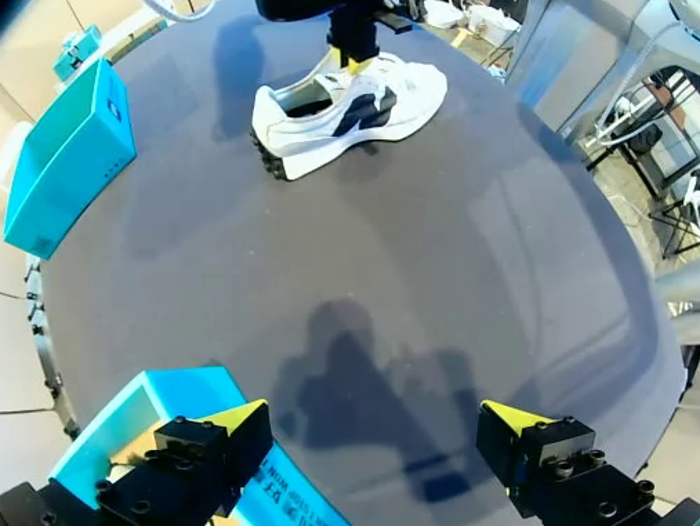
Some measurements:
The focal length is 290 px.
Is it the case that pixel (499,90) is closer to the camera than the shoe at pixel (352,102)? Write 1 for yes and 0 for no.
0
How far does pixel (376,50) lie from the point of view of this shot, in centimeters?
approx. 24 cm
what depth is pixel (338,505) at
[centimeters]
approx. 25 cm
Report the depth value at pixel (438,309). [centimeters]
approx. 32 cm
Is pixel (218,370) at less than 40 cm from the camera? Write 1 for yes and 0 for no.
1
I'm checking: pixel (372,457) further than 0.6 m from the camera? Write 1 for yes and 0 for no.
0
